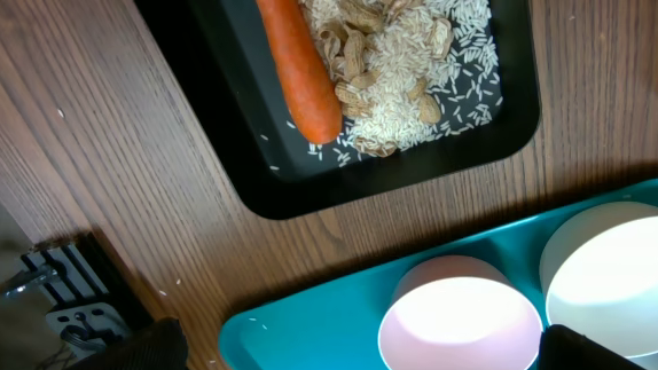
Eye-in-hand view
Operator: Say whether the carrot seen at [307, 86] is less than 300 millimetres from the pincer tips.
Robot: Yep
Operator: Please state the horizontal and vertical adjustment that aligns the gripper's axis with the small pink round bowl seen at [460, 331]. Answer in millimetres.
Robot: right: 85, down: 168
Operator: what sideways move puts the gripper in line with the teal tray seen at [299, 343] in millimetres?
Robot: left: 60
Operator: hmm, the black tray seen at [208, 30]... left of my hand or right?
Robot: left
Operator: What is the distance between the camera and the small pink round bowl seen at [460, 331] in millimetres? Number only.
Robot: 324
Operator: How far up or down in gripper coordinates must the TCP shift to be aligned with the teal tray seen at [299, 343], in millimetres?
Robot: down: 196
